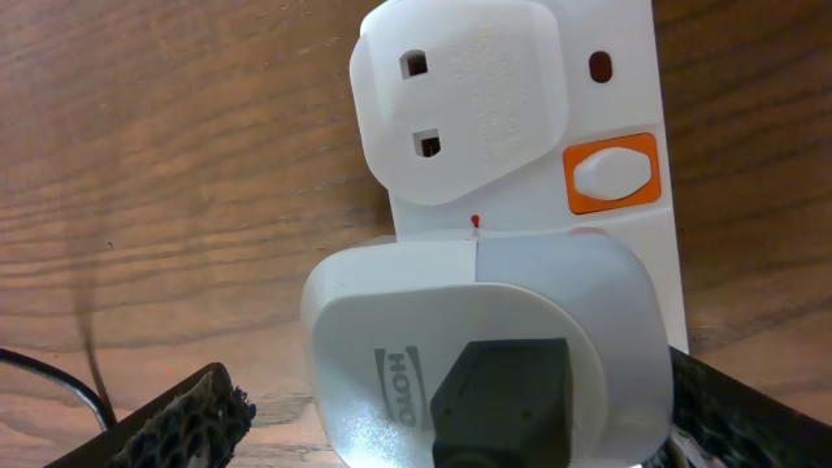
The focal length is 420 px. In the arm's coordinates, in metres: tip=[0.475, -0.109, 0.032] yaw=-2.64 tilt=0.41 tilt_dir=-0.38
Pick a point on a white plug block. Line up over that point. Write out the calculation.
White plug block: at (455, 91)
Spot straight below the gripper: (411, 387)
Offset right in the picture ≈ 0.007 m
Offset up in the picture ≈ 0.067 m
Picture right, in the arm's axes = (cos(yaw), sin(yaw)) = (cos(-2.64), sin(-2.64)) = (-0.877, -0.481)
Picture up, in the arm's axes = (-sin(yaw), cos(yaw)) = (0.481, -0.877)
Move = offset right * picture right + offset up * picture up = 0.007 * (-0.877, -0.481) + 0.067 * (0.481, -0.877) = (0.026, -0.062) m
New position = tip + move = (0.475, -0.109) + (0.026, -0.062) = (0.501, -0.171) m
Distance to move = sqrt(0.026^2 + (-0.062)^2) = 0.067 m
Lined up already (within 0.02 m)? 0.067 >= 0.02, so no
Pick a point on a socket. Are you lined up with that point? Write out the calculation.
Socket: at (631, 109)
Spot straight below the gripper: (411, 387)
Offset right in the picture ≈ 0.045 m
Offset up in the picture ≈ 0.062 m
Picture right, in the arm's axes = (cos(yaw), sin(yaw)) = (cos(-2.64), sin(-2.64)) = (-0.877, -0.481)
Picture up, in the arm's axes = (-sin(yaw), cos(yaw)) = (0.481, -0.877)
Move = offset right * picture right + offset up * picture up = 0.045 * (-0.877, -0.481) + 0.062 * (0.481, -0.877) = (-0.010, -0.076) m
New position = tip + move = (0.475, -0.109) + (-0.010, -0.076) = (0.465, -0.185) m
Distance to move = sqrt((-0.010)^2 + (-0.076)^2) = 0.077 m
Lined up (within 0.02 m)? 0.077 >= 0.02, so no
